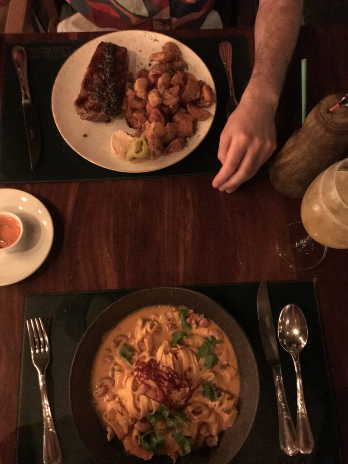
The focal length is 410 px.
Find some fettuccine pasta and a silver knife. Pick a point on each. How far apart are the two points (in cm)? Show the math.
Fettuccine pasta: at (166, 382), depth ≈ 52.2 cm
Silver knife: at (277, 370), depth ≈ 54.0 cm
Gap in the image plane ≈ 14.6 cm
Depth gap = 54.0 - 52.2 = 1.8 cm
Distance = sqrt(gap in the image plane^2 + depth gap^2) = sqrt(14.6^2 + 1.8^2) = 14.7 cm
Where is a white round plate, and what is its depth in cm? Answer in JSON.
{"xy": [104, 131], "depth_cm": 65.8}
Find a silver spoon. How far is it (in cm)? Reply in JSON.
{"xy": [294, 347], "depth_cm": 55.2}
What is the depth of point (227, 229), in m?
0.62
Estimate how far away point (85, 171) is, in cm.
64.6
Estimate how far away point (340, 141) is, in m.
0.50
